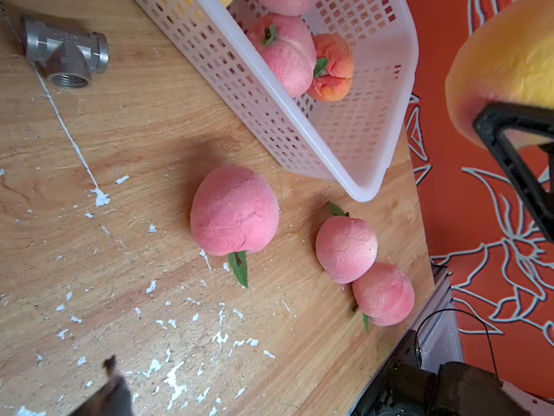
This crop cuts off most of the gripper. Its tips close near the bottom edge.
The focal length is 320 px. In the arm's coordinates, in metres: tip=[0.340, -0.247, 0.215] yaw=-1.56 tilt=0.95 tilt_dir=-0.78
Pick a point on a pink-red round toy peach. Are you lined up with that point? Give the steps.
Pink-red round toy peach: at (235, 216)
Going straight down, the gripper lands at: (97, 314)
Error right in the image ≈ 0.073 m
Error up in the image ≈ 0.068 m
Image right, in the arm's axes = (cos(yaw), sin(yaw)) = (cos(-1.56), sin(-1.56)) = (0.011, -1.000)
Image up, in the arm's axes = (-sin(yaw), cos(yaw)) = (1.000, 0.011)
Move = error right × image right + error up × image up = 0.073 × (0.011, -1.000) + 0.068 × (1.000, 0.011) = (0.069, -0.072) m
Goal = tip + move = (0.340, -0.247) + (0.069, -0.072) = (0.409, -0.319) m
Length of the move = √(0.069² + (-0.072)²) = 0.100 m
Lined up (within 0.02 m)? 0.100 ≥ 0.02, so no
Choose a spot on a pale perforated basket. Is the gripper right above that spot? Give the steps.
Pale perforated basket: at (301, 133)
Going straight down, the gripper lands at: (97, 314)
Error right in the image ≈ 0.104 m
Error up in the image ≈ 0.128 m
Image right, in the arm's axes = (cos(yaw), sin(yaw)) = (cos(-1.56), sin(-1.56)) = (0.011, -1.000)
Image up, in the arm's axes = (-sin(yaw), cos(yaw)) = (1.000, 0.011)
Move = error right × image right + error up × image up = 0.104 × (0.011, -1.000) + 0.128 × (1.000, 0.011) = (0.129, -0.103) m
Goal = tip + move = (0.340, -0.247) + (0.129, -0.103) = (0.469, -0.350) m
Length of the move = √(0.129² + (-0.103)²) = 0.165 m
Lined up (within 0.02 m)? 0.165 ≥ 0.02, so no
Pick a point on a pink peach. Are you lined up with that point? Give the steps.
Pink peach: at (345, 240)
Going straight down, the gripper lands at: (97, 314)
Error right in the image ≈ 0.234 m
Error up in the image ≈ 0.057 m
Image right, in the arm's axes = (cos(yaw), sin(yaw)) = (cos(-1.56), sin(-1.56)) = (0.011, -1.000)
Image up, in the arm's axes = (-sin(yaw), cos(yaw)) = (1.000, 0.011)
Move = error right × image right + error up × image up = 0.234 × (0.011, -1.000) + 0.057 × (1.000, 0.011) = (0.060, -0.233) m
Goal = tip + move = (0.340, -0.247) + (0.060, -0.233) = (0.400, -0.480) m
Length of the move = √(0.060² + (-0.233)²) = 0.241 m
Lined up (within 0.02 m)? 0.241 ≥ 0.02, so no
